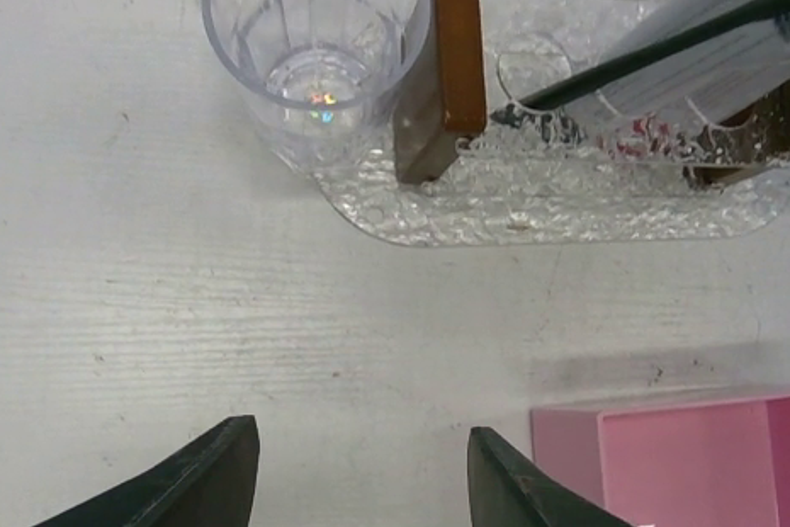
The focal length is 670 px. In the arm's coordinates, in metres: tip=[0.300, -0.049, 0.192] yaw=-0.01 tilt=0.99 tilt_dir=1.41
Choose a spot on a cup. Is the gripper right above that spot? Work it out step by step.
Cup: pixel (315, 29)
Going straight down, the gripper lands at: (293, 428)
Offset right in the picture ≈ 0.003 m
Offset up in the picture ≈ 0.193 m
Picture right, in the arm's axes = (cos(yaw), sin(yaw)) = (cos(-0.01), sin(-0.01)) = (1.000, -0.010)
Picture up, in the arm's axes = (-sin(yaw), cos(yaw)) = (0.010, 1.000)
Move = offset right × picture right + offset up × picture up = 0.003 × (1.000, -0.010) + 0.193 × (0.010, 1.000) = (0.005, 0.193) m
Goal = tip + move = (0.300, -0.049) + (0.005, 0.193) = (0.305, 0.144) m
Length of the move = √(0.005² + 0.193²) = 0.193 m
Lined up (within 0.02 m)? 0.193 ≥ 0.02, so no
